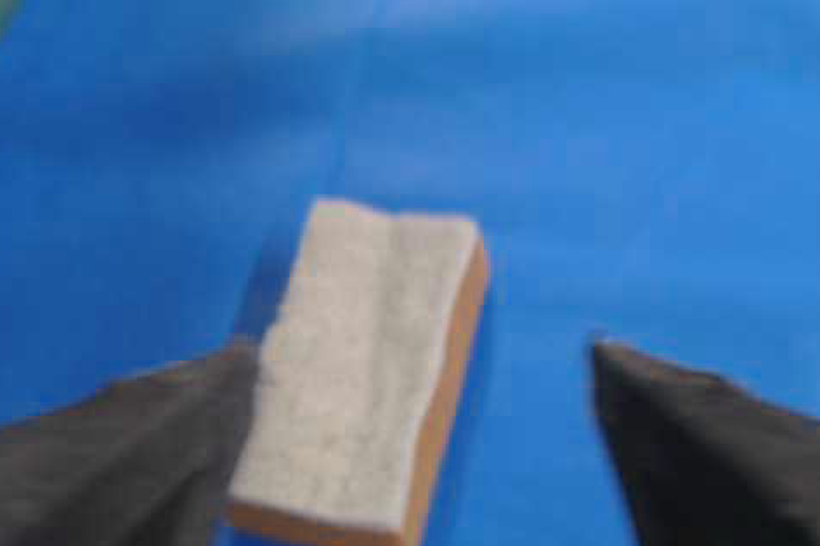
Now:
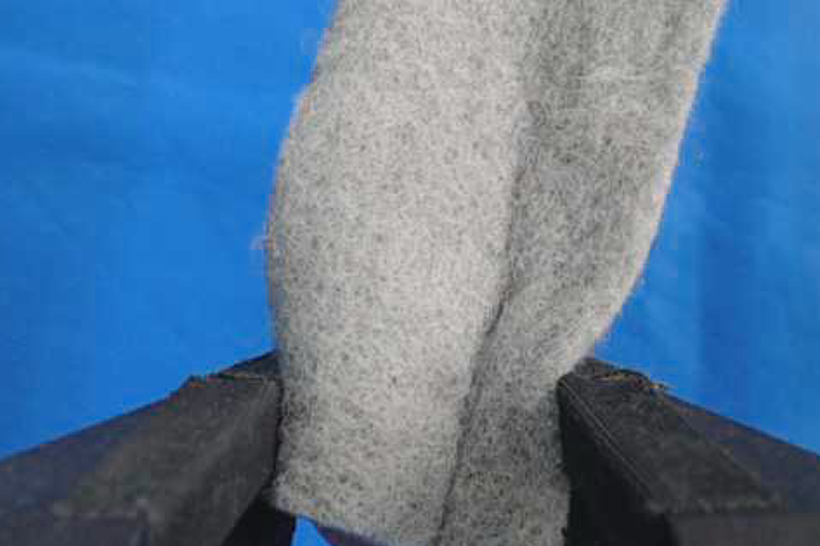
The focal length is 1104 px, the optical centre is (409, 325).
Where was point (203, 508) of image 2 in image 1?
on the gripper
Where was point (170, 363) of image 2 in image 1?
hidden
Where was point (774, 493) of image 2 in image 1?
on the gripper
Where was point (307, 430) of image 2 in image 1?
moved
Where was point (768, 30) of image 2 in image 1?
out of view
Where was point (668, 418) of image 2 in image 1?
on the gripper
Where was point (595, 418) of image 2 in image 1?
on the gripper
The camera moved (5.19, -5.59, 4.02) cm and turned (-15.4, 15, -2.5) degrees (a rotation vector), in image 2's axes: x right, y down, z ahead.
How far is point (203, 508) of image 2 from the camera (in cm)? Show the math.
Match in image 1: it moves with the camera, so can't triangulate
Depth by eye ≈ 10.2 cm
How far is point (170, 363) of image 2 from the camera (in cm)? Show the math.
Match in image 1: hidden, so can't triangulate
Depth by eye ≈ 27.5 cm
